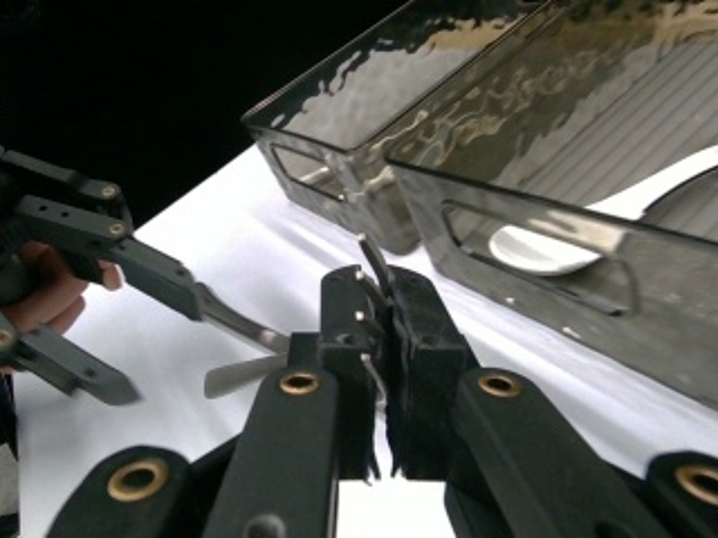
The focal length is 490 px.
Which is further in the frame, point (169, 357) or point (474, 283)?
point (169, 357)

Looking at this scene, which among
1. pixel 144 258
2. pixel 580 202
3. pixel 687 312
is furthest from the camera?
pixel 580 202

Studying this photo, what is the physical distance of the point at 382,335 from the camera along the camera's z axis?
0.088 metres

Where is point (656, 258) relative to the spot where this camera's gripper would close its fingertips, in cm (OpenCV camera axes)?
(8.3, -1.1, 3.0)

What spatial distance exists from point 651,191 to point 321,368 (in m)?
0.208

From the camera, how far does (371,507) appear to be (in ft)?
0.635

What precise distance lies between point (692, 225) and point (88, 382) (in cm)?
25.5

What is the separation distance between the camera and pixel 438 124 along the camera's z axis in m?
0.259

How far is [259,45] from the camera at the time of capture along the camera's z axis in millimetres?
1002

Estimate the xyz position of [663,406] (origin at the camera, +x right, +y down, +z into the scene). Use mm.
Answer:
(107, 49, 179)

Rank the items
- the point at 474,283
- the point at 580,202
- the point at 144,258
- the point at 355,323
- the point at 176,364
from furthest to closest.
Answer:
1. the point at 176,364
2. the point at 580,202
3. the point at 474,283
4. the point at 144,258
5. the point at 355,323

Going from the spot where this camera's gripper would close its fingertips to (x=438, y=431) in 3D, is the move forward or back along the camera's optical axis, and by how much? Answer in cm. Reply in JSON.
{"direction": "back", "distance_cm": 3.1}

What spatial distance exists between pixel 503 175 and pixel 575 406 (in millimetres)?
148

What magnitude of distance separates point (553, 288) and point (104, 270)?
0.203 metres

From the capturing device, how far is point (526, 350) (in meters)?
0.216

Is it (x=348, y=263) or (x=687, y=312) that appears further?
(x=348, y=263)

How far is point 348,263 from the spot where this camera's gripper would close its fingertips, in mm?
199

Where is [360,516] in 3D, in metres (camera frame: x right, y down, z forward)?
(0.000, 0.098, 0.193)

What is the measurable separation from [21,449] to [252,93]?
0.878 metres

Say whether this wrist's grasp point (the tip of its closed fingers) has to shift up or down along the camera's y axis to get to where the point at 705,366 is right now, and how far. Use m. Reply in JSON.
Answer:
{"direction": "down", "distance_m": 0.022}

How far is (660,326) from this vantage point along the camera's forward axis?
0.161 metres

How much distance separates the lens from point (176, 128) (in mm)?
978

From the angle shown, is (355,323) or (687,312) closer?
(355,323)

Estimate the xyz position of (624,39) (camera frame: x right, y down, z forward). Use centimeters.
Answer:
(16.3, -14.2, 31.1)

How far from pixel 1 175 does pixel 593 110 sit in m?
0.327

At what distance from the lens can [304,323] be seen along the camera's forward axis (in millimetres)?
286

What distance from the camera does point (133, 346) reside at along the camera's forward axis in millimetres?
343
